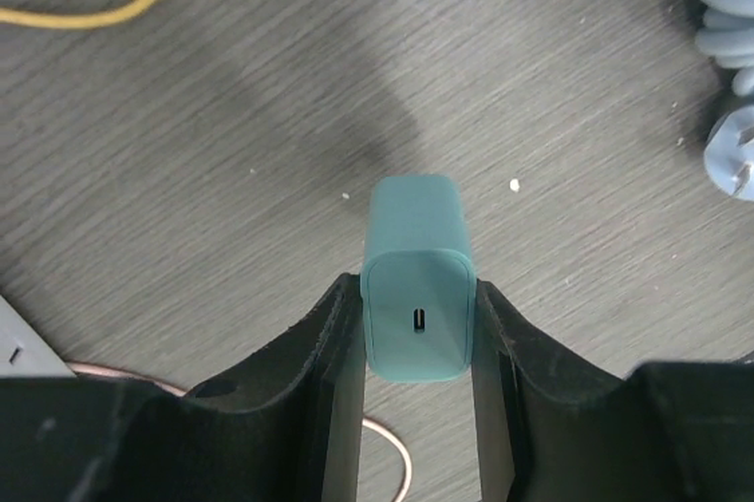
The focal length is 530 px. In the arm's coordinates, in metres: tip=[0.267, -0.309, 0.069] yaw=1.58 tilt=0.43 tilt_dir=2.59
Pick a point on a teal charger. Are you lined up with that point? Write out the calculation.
Teal charger: at (418, 276)
Going straight down, the gripper lands at: (418, 286)
Error right in the picture ≈ -0.004 m
Error up in the picture ≈ 0.018 m
Picture right, in the arm's axes = (cos(yaw), sin(yaw)) = (cos(1.58), sin(1.58)) = (-0.009, 1.000)
Picture up, in the arm's axes = (-sin(yaw), cos(yaw)) = (-1.000, -0.009)
Move = error right × picture right + error up × picture up = -0.004 × (-0.009, 1.000) + 0.018 × (-1.000, -0.009) = (-0.018, -0.004) m
Goal = tip + move = (0.267, -0.309) + (-0.018, -0.004) = (0.249, -0.313) m
Distance to move = √((-0.018)² + (-0.004)²) = 0.018 m
Lined up (within 0.02 m)? 0.018 < 0.02, so yes
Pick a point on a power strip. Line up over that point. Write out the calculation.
Power strip: at (24, 354)
Going straight down, the gripper lands at: (418, 286)
Error right in the picture ≈ -0.125 m
Error up in the picture ≈ -0.035 m
Picture right, in the arm's axes = (cos(yaw), sin(yaw)) = (cos(1.58), sin(1.58)) = (-0.009, 1.000)
Picture up, in the arm's axes = (-sin(yaw), cos(yaw)) = (-1.000, -0.009)
Move = error right × picture right + error up × picture up = -0.125 × (-0.009, 1.000) + (-0.035) × (-1.000, -0.009) = (0.036, -0.125) m
Goal = tip + move = (0.267, -0.309) + (0.036, -0.125) = (0.303, -0.434) m
Distance to move = √(0.036² + (-0.125)²) = 0.130 m
Lined up to begin with (within 0.02 m)? 0.130 ≥ 0.02, so no
